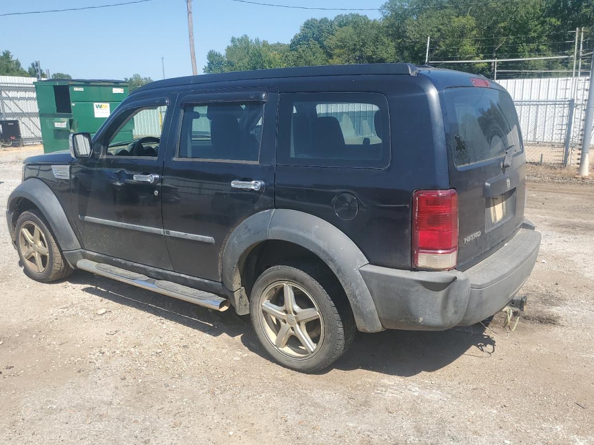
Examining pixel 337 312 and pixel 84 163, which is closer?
pixel 337 312

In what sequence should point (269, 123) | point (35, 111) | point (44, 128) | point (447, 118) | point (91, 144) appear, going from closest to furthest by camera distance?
point (447, 118)
point (269, 123)
point (91, 144)
point (44, 128)
point (35, 111)

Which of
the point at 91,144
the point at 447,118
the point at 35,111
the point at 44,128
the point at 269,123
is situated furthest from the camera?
the point at 35,111

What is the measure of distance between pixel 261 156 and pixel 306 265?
84 cm

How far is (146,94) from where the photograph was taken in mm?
4492

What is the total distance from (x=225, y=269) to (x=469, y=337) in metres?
2.09

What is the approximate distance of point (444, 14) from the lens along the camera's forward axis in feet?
134

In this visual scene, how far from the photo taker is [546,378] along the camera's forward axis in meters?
3.54

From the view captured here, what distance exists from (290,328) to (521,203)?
212 cm

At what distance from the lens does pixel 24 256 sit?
5628mm

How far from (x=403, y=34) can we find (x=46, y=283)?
37.2m

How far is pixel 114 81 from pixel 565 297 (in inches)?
594

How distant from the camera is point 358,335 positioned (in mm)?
4269

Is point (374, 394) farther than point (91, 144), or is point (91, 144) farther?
point (91, 144)

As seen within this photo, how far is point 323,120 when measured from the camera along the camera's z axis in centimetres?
347

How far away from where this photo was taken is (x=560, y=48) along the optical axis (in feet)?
122

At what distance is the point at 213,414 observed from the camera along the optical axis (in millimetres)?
3194

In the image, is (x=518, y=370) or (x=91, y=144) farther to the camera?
(x=91, y=144)

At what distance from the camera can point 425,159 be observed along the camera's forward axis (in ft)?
9.71

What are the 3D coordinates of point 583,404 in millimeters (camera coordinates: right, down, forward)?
(1818, 1157, 3232)

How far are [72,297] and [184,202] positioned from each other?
209cm

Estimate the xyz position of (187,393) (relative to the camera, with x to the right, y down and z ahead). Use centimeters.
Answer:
(-74, 115, 344)

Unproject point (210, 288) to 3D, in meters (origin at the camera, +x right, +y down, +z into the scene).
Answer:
(-0.68, 0.53, 4.06)
